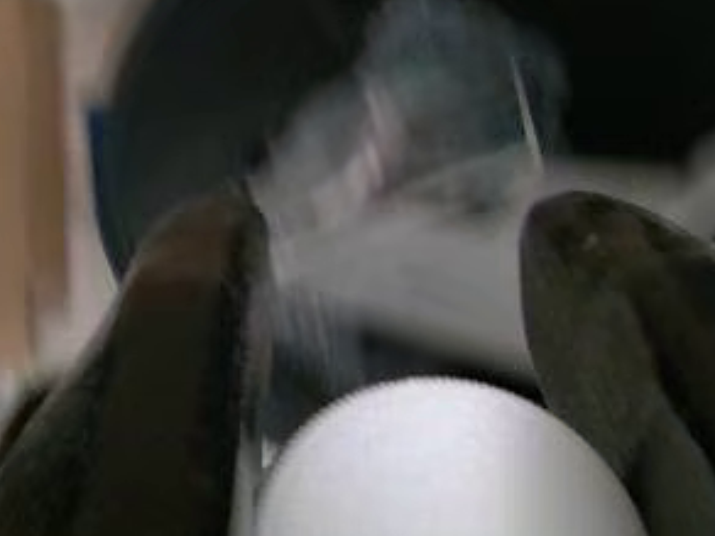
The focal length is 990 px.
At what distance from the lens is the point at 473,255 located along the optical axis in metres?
0.519

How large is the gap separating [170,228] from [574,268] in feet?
0.113

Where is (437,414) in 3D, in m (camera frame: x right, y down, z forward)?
(0.006, 0.010, 0.074)

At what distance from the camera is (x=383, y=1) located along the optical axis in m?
0.558

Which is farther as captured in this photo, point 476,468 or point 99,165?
point 99,165

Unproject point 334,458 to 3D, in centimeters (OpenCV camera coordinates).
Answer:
(-0.2, 1.3, 7.2)

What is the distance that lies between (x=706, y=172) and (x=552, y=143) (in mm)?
122

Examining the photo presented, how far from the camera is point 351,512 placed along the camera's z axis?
7.0 cm

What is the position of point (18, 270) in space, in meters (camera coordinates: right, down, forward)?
(-0.238, 0.002, 0.681)

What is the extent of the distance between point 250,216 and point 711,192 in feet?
1.257

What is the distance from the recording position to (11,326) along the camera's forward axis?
2.229 ft

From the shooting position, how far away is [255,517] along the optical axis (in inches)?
2.74

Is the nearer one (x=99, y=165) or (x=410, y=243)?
(x=99, y=165)

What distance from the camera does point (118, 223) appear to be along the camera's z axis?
0.431 m

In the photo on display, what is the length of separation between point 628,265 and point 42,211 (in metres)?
0.655

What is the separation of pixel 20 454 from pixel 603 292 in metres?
0.046

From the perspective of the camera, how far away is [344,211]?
0.569 meters

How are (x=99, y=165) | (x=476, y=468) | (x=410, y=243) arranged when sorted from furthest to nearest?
(x=410, y=243)
(x=99, y=165)
(x=476, y=468)

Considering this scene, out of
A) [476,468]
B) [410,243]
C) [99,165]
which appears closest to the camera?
[476,468]

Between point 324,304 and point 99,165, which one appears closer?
point 99,165

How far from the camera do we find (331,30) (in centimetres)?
55.8

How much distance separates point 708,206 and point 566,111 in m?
0.139

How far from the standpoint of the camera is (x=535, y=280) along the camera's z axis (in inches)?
3.91
